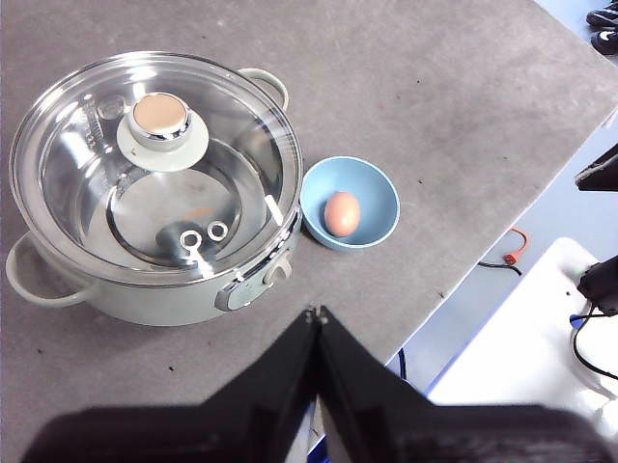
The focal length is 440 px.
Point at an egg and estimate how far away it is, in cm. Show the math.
Location: (342, 212)
Opposite edges: (324, 214), (359, 214)
Size in the image = 359 − 324 = 35 px
Physical size ≈ 4.2 cm
Depth = focal length × physical size ÷ size in the image = 440 × 4.2 ÷ 35 = 52.8 cm
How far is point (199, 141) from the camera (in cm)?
36.1
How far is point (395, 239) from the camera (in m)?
0.559
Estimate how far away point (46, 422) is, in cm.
40.6
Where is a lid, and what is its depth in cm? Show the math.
Location: (155, 161)
Opposite edges: (11, 168), (300, 168)
Size in the image = 300 − 11 = 289 px
Physical size ≈ 24.2 cm
Depth = focal length × physical size ÷ size in the image = 440 × 24.2 ÷ 289 = 36.8 cm
